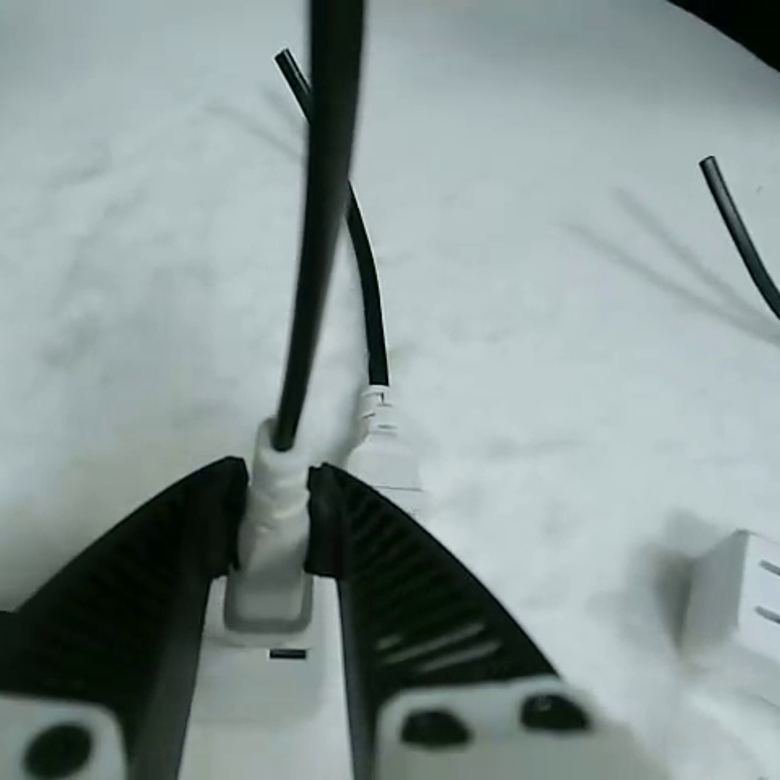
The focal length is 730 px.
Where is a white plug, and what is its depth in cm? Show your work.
Position in the image: (748, 629)
Edge pixels: (748, 532), (748, 689)
Size in the image = 689 - 532 = 157 px
Physical size: about 3.5 cm
Distance from the camera = focal length * physical size / size in the image = 730 * 3.5 / 157 = 16.3 cm
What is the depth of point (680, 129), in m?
0.30
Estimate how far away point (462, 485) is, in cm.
18.9
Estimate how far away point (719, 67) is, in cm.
33.9
